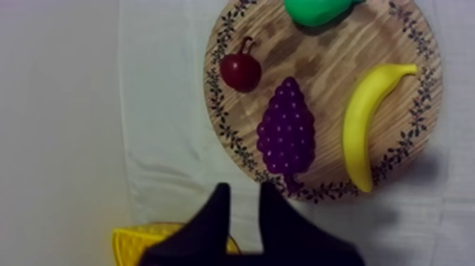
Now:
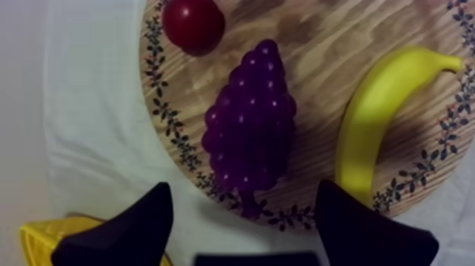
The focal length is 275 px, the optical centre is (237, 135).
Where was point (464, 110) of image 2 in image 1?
[426, 99]
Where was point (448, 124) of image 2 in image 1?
[416, 111]
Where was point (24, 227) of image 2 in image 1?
[117, 230]
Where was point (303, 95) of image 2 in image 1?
[317, 109]
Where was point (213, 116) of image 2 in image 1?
[262, 129]
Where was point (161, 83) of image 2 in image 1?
[223, 113]
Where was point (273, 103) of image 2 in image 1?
[297, 116]
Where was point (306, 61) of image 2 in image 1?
[316, 86]
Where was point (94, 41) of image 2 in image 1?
[165, 88]
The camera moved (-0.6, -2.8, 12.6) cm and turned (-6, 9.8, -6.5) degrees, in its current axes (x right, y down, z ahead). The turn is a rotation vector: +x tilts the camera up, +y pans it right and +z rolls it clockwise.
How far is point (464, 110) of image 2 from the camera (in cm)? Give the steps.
Same point in image 1: (426, 99)
Lens distortion: too large to triangulate
Estimated depth ~ 16.4 cm
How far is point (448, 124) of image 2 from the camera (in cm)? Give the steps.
Same point in image 1: (416, 111)
Lens distortion: too large to triangulate
Estimated depth ~ 17.3 cm
